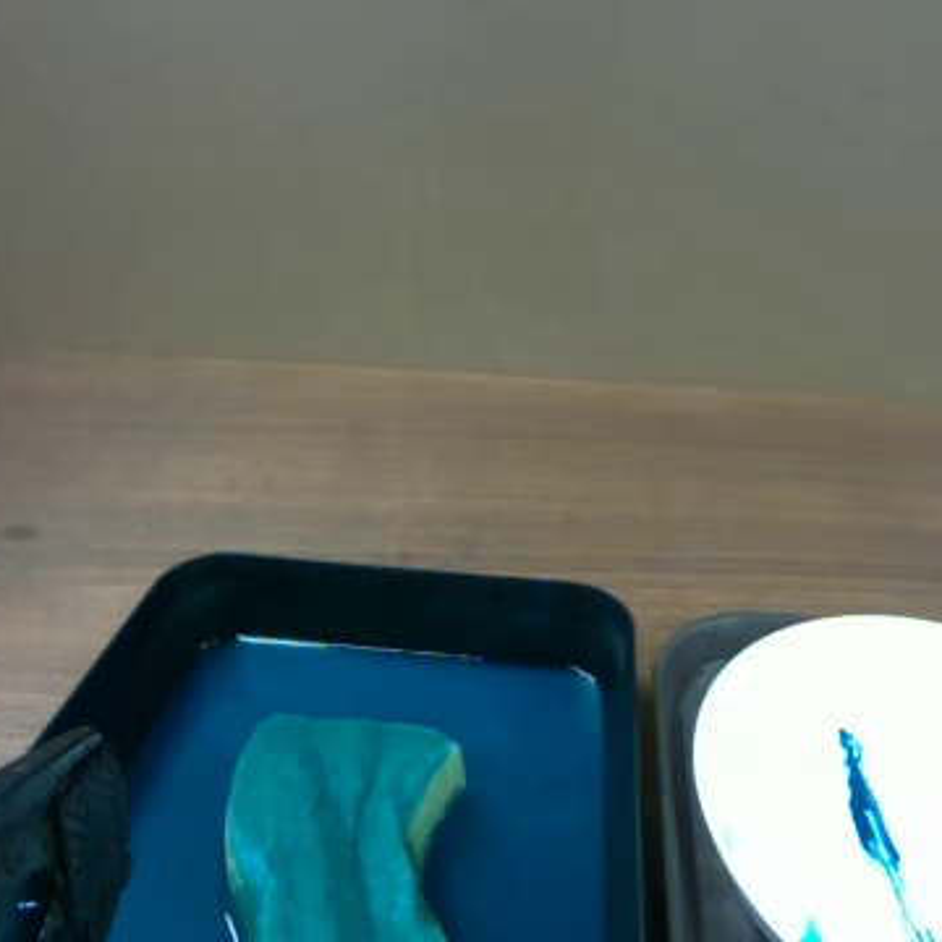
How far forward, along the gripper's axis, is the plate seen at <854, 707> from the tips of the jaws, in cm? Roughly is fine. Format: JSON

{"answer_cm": 19}

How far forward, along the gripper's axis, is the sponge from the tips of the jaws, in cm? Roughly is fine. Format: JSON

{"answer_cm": 12}

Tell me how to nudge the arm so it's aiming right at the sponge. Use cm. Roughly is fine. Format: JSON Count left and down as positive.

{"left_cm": 6, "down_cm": 13}

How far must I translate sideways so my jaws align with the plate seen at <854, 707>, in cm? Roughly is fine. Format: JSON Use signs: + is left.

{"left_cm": -12}

